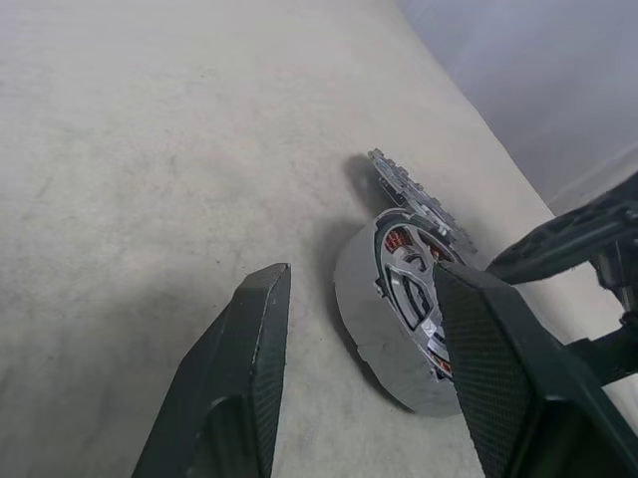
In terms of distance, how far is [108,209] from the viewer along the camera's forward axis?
124 millimetres

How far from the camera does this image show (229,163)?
0.571 feet

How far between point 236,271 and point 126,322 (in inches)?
1.72

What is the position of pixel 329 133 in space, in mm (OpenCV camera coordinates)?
(6, -69, 253)

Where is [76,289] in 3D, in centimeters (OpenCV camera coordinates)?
(-6.5, 1.3, 10.4)

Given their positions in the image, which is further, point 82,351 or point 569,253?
point 569,253

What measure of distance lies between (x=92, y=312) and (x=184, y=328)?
0.025 meters

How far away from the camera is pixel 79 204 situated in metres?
0.118

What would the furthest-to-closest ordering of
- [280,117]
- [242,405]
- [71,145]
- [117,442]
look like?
1. [280,117]
2. [71,145]
3. [117,442]
4. [242,405]

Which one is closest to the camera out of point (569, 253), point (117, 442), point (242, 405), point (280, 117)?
point (242, 405)

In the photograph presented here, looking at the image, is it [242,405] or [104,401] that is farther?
[104,401]

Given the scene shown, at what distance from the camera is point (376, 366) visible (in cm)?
15.0

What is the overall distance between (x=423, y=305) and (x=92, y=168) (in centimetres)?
13.6

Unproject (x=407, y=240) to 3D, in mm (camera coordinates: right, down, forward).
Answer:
(42, 0, 191)

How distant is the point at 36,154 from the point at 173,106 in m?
0.068

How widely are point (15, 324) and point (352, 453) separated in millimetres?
102

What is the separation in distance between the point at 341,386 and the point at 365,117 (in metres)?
0.233

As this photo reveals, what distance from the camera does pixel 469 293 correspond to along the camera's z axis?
81 mm

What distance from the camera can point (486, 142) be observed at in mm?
592

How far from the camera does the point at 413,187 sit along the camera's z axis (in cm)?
23.0

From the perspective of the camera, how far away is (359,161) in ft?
0.845

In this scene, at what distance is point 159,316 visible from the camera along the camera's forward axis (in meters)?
0.114

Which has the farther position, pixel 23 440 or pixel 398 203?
pixel 398 203
